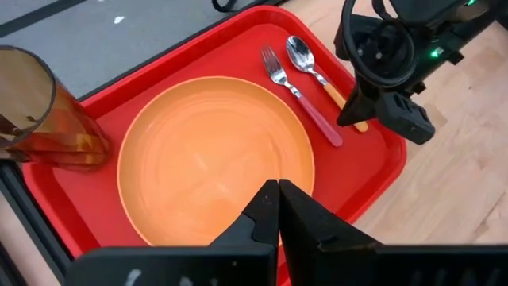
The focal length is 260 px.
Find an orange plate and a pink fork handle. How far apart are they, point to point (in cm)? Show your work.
Orange plate: at (216, 139), depth ≈ 36.4 cm
Pink fork handle: at (329, 131), depth ≈ 39.5 cm
Gap in the image plane ≈ 16.9 cm
Depth gap = 39.5 - 36.4 = 3.1 cm
Distance = √(gap in the image plane² + depth gap²) = √(16.9² + 3.1²) = 17.2 cm
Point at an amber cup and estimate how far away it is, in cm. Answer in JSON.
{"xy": [51, 135], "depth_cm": 22.0}
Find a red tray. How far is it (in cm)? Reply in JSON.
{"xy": [359, 168], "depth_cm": 39.1}
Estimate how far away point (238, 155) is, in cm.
36.3
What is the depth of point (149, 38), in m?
1.379
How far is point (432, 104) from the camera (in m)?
0.448
